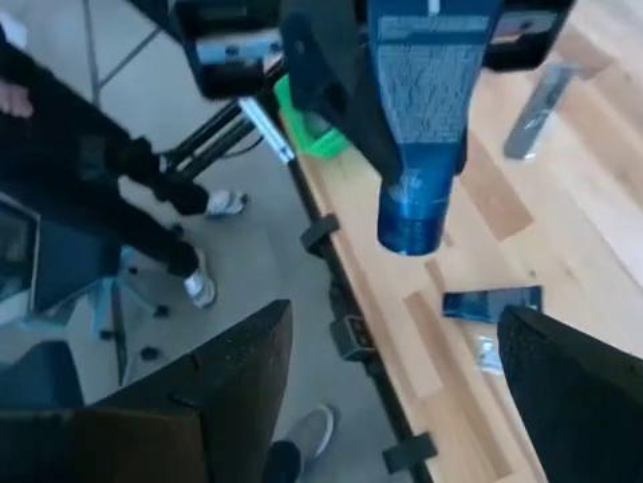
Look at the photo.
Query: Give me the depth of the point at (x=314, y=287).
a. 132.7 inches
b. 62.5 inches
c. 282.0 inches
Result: b.
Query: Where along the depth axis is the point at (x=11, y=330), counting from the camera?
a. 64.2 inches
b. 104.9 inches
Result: a.
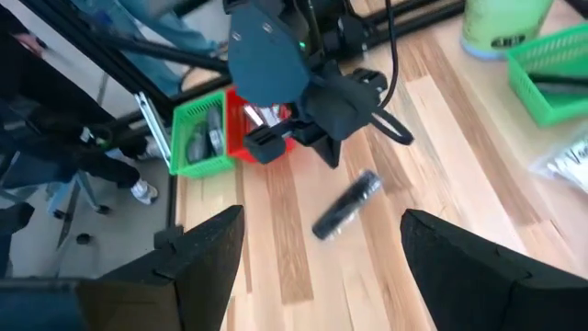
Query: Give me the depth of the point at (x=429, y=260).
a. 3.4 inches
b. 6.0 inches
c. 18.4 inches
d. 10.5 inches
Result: a.
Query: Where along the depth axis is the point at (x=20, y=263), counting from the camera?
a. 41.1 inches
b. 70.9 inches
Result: b.
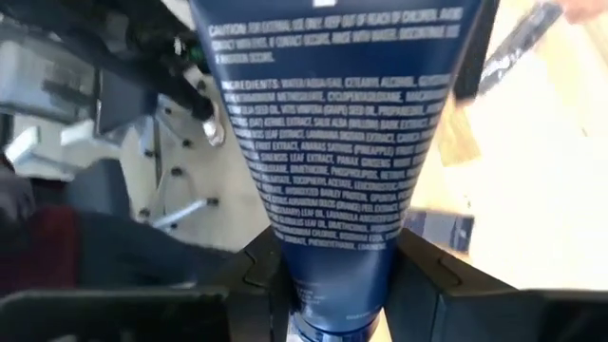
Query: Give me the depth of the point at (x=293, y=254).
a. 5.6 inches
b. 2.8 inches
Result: b.
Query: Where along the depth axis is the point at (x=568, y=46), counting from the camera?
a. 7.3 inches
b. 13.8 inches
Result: b.
